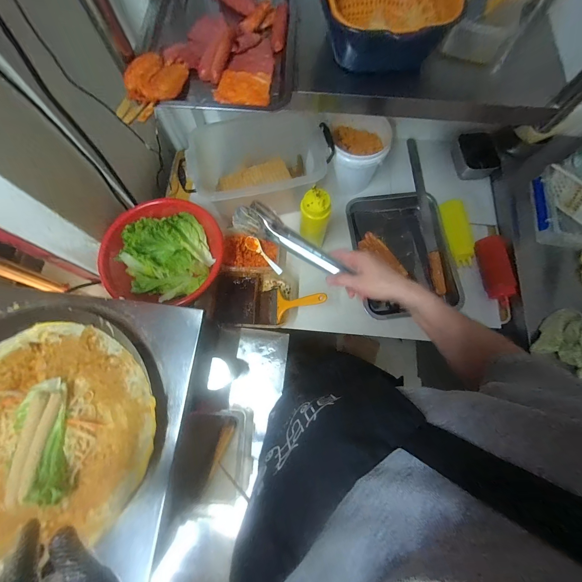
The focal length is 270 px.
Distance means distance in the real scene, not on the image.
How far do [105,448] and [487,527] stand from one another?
50.2 cm

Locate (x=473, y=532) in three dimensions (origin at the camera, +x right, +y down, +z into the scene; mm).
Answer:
(103, 136, 151)

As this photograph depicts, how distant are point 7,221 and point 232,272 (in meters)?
0.51

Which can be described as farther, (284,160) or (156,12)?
(284,160)

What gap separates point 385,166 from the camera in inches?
31.60

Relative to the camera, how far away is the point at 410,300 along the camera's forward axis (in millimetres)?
375

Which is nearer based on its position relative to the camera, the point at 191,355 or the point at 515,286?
the point at 191,355

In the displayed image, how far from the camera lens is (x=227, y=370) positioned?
25.52 inches

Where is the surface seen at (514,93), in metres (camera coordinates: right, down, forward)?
(0.513, -0.454, 0.613)

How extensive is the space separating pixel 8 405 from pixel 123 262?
0.35m

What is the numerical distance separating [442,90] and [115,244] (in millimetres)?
779

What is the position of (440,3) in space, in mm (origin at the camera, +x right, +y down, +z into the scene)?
(250, -481, 444)

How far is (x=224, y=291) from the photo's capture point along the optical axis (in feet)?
2.36

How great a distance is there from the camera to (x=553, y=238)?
26.70 inches

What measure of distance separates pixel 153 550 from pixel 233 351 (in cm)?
35.8

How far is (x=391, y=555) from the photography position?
0.17 meters

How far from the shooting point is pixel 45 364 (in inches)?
17.96

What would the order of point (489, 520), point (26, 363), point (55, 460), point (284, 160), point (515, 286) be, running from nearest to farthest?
point (489, 520) → point (55, 460) → point (26, 363) → point (515, 286) → point (284, 160)

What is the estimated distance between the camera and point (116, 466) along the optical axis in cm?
41.9

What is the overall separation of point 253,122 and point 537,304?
100.6cm

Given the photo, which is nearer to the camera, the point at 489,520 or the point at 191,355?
the point at 489,520

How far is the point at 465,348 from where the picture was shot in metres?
0.35

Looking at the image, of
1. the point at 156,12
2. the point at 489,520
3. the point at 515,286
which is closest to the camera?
the point at 489,520
